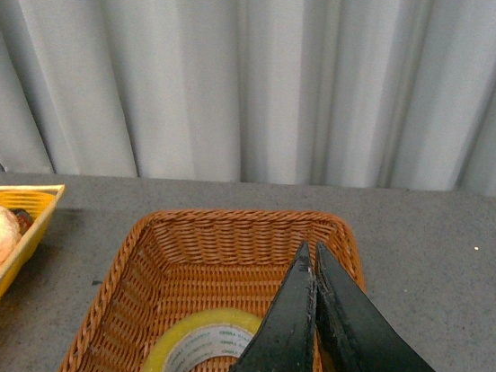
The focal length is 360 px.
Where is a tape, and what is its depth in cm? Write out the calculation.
Location: (208, 334)
Opposite edges: (144, 365), (258, 318)
Apparent size = sqrt((258 - 144)**2 + (365 - 318)**2) = 123 px
Physical size ~ 9.4 cm
Depth = focal length * physical size / apparent size = 360 * 9.4 / 123 = 27.5 cm
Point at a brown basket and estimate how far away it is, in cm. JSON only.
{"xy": [186, 262], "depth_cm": 42.1}
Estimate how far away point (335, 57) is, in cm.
51.1
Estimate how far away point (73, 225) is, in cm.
49.4
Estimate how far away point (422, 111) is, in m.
0.54
